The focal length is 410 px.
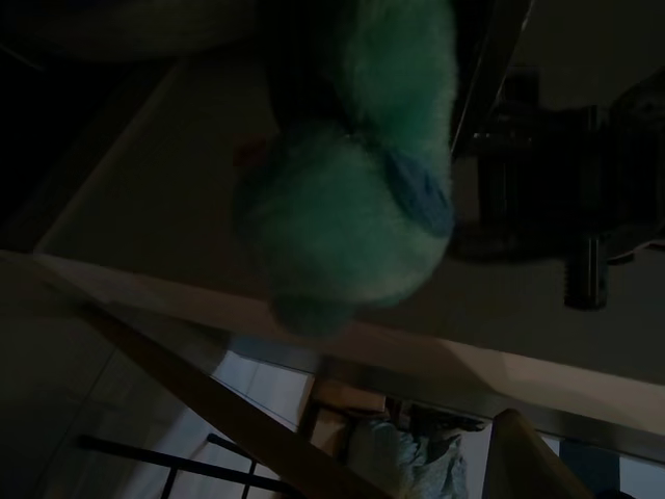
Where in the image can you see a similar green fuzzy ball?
(353,209)

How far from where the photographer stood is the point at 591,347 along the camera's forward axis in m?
0.351

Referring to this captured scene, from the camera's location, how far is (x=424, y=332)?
1.294ft

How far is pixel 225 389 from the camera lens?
1.898 feet

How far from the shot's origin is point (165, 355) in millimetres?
636

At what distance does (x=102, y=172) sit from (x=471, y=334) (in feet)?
1.948

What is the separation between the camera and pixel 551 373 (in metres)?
0.374

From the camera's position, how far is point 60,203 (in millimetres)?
618

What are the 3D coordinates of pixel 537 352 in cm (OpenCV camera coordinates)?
(17.9, 8.4, 36.0)

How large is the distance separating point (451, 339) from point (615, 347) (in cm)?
13.4

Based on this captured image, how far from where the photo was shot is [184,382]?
584 millimetres

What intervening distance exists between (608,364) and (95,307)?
0.834 metres

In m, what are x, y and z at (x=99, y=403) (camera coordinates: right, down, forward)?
(-0.494, 0.310, 0.861)

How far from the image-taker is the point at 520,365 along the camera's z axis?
0.381 meters

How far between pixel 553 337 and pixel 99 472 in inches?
37.13
